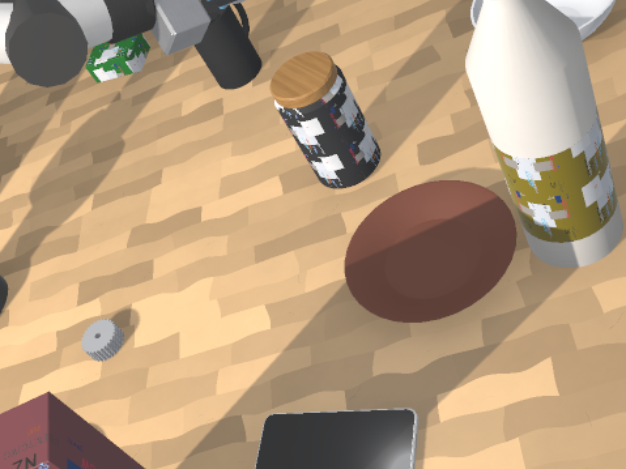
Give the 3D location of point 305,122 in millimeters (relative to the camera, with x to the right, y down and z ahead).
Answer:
(-8, -119, 928)

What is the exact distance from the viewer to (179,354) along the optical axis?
954 millimetres

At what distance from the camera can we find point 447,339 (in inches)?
32.74

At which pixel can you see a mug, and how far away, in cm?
(229,48), 117.5 cm

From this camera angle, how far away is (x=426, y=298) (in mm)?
865

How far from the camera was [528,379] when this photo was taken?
0.773 meters

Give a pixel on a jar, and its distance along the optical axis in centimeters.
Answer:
[326, 119], 92.7 centimeters

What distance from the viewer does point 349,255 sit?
918 millimetres

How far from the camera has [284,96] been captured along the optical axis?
917 mm

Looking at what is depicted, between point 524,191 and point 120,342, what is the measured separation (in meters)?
0.495

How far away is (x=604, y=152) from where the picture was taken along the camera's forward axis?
2.466 feet

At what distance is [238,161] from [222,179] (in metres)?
0.032

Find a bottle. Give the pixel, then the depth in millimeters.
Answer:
(543,119), 686 millimeters

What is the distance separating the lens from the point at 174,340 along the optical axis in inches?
38.19

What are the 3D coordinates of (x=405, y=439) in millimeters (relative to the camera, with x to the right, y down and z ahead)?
(82, 182, 774)

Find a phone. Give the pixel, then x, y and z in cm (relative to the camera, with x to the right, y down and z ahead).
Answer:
[337,450], at (2.3, 19.7, 79.3)
